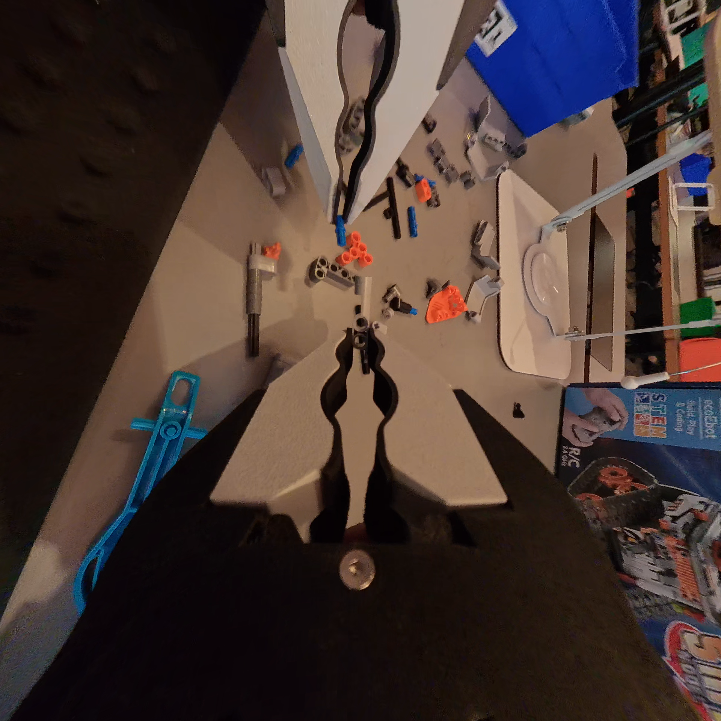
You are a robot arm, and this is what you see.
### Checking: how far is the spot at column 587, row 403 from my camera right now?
35.7 centimetres.

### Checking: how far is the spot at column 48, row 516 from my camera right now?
11.4 centimetres.

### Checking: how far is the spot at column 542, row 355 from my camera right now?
35.2 centimetres.

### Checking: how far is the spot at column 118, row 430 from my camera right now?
12.8 centimetres.

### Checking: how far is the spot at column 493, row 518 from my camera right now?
6.1 centimetres.

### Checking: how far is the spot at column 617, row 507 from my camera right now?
30.1 centimetres.

